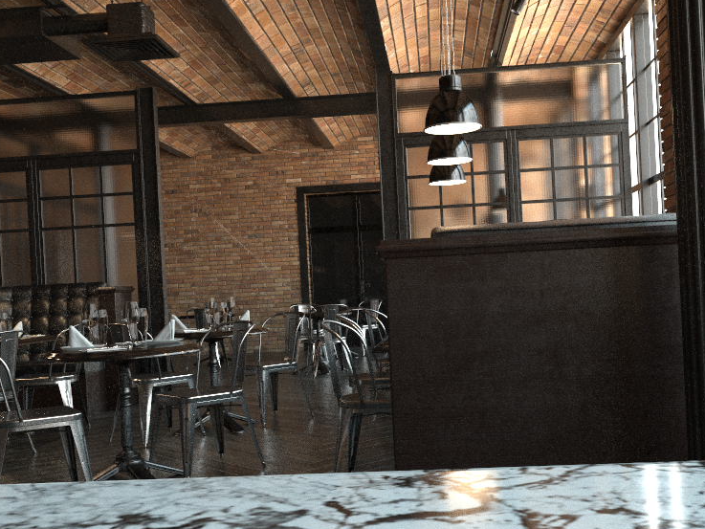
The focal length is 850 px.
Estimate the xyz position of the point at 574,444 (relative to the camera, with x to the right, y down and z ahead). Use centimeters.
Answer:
(69, 56, 260)

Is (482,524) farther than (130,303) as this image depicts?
No

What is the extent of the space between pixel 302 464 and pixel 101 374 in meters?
3.53

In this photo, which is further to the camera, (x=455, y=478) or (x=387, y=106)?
(x=387, y=106)

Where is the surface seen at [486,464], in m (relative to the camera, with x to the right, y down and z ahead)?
(0.42, 0.63, 2.63)

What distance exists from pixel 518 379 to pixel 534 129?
19.1 feet

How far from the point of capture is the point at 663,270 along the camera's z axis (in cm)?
259

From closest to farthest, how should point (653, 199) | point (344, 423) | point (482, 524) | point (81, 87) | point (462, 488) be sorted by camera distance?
1. point (482, 524)
2. point (462, 488)
3. point (344, 423)
4. point (653, 199)
5. point (81, 87)

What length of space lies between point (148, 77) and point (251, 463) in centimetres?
583

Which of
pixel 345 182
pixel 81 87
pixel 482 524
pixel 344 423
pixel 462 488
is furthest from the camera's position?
pixel 345 182

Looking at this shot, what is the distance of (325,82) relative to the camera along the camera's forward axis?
35.9 ft

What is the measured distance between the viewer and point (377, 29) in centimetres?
817

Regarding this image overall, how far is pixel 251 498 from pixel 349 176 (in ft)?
47.5

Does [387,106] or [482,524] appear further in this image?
[387,106]

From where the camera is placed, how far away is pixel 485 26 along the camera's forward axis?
8499 millimetres

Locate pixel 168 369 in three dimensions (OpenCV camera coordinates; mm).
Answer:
(-1802, 1035, 8347)

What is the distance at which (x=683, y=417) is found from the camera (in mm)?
2571

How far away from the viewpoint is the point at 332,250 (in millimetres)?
15197

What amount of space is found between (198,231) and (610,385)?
511 inches

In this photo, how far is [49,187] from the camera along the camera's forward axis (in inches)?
335

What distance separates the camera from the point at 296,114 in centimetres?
1093

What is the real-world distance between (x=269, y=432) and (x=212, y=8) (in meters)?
3.69

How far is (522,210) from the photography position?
8.10 meters
